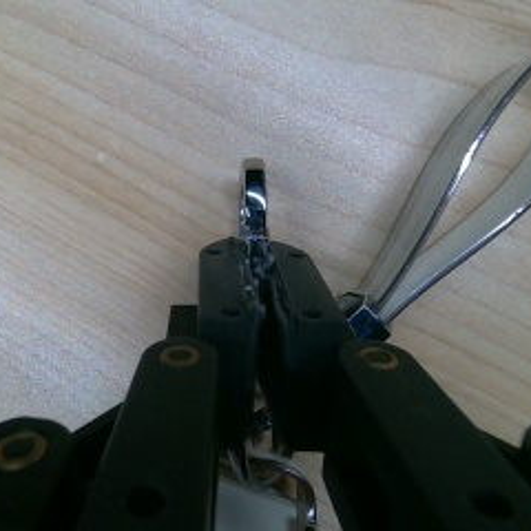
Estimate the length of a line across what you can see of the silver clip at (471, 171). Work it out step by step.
Actual span: about 2.6 cm
Edge pixels: (441, 141), (516, 216)
Apparent span = sqrt((516 - 441)^2 + (216 - 141)^2) = 106 px
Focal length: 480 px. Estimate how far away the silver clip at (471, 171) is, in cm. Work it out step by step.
Depth = focal length * actual span / apparent span = 480 * 2.6 / 106 = 11.8 cm
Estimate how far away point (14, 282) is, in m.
0.109
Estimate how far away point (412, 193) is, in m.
0.112
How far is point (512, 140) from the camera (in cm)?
11.3
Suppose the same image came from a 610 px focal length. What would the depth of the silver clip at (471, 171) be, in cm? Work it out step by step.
Depth = focal length * actual span / apparent span = 610 * 2.6 / 106 = 15.0 cm
